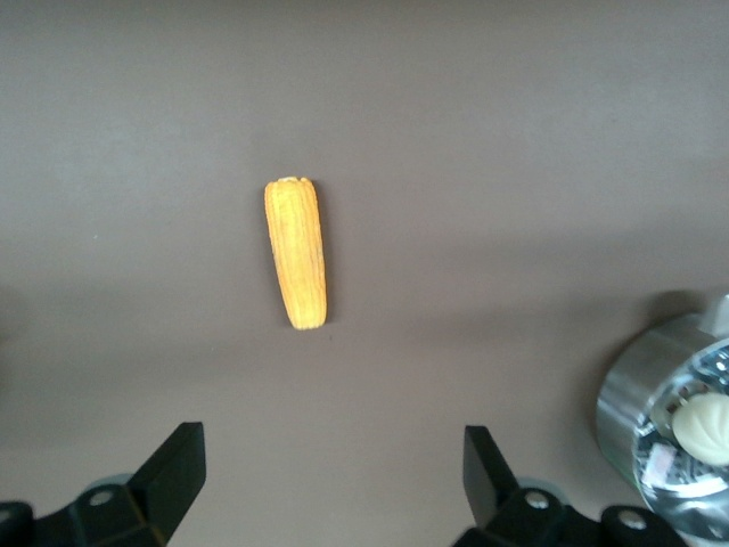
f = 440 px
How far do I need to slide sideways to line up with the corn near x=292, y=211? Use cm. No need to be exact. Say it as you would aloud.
left by six centimetres
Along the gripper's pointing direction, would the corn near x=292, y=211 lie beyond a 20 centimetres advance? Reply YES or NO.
YES
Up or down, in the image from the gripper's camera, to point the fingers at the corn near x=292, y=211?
up
